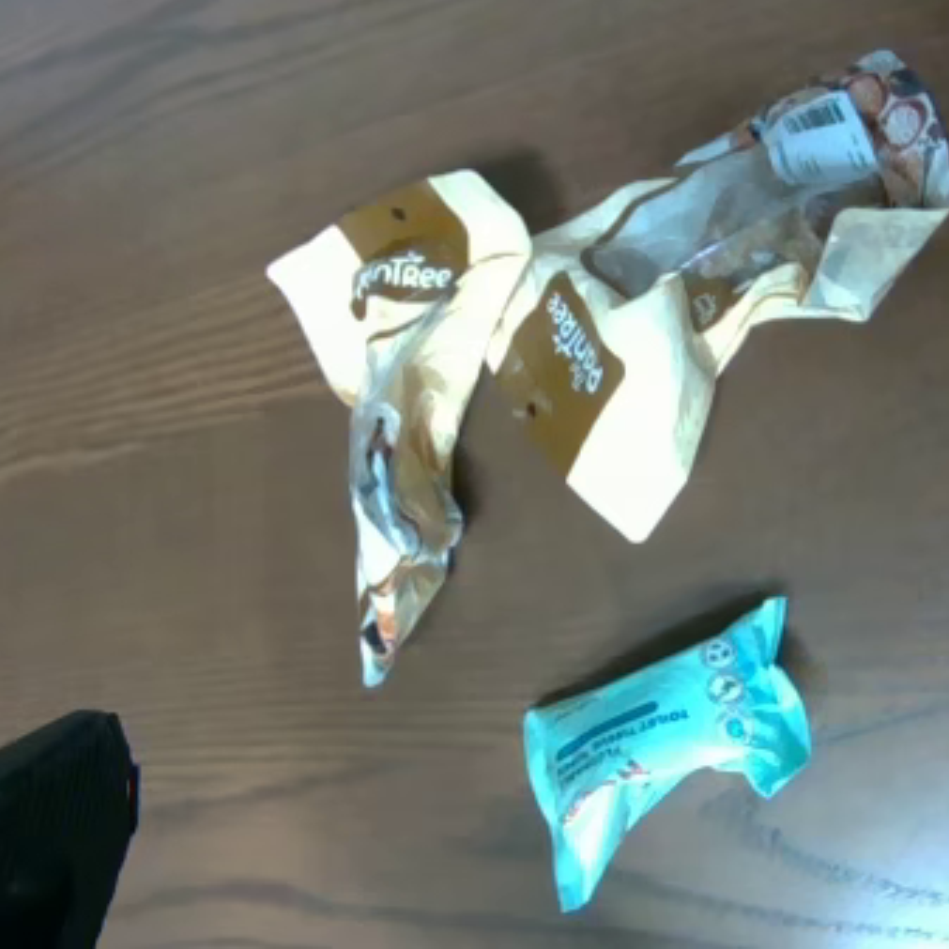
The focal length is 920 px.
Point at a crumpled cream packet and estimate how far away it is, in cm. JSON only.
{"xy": [395, 359], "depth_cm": 40.0}
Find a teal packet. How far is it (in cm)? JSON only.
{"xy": [663, 739], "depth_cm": 33.5}
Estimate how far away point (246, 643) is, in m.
0.466
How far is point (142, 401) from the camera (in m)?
0.515
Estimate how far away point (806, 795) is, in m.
0.363
